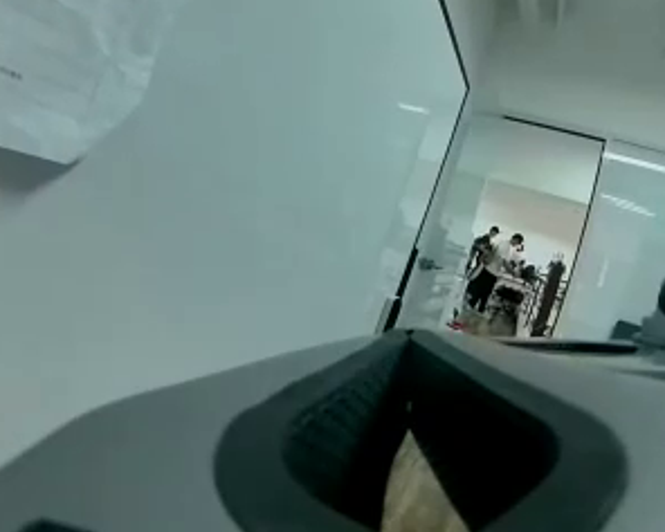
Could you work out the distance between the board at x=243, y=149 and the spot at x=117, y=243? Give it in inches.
It comes to 6.5 inches.
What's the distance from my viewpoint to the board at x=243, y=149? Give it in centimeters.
The board at x=243, y=149 sits about 37.0 centimeters away.
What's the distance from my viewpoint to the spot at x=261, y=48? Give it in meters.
The spot at x=261, y=48 sits about 0.315 meters away.
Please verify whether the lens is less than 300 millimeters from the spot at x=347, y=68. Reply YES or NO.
NO
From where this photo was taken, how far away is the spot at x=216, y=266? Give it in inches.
Estimated at 16.5 inches.
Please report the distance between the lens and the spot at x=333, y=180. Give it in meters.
Estimated at 0.549 meters.
